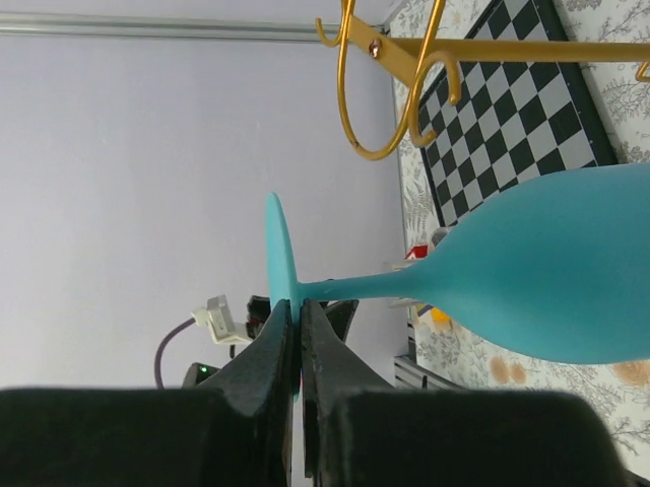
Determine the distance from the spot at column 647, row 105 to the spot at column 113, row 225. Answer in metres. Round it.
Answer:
Estimated: 0.84 metres.
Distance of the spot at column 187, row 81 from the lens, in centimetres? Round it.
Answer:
About 88 centimetres.
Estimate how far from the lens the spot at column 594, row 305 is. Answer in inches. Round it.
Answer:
About 6 inches.
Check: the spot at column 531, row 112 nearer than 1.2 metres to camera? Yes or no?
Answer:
Yes.
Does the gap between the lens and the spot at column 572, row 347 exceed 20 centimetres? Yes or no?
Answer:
No.
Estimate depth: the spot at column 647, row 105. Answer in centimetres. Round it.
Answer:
It's roughly 43 centimetres from the lens.
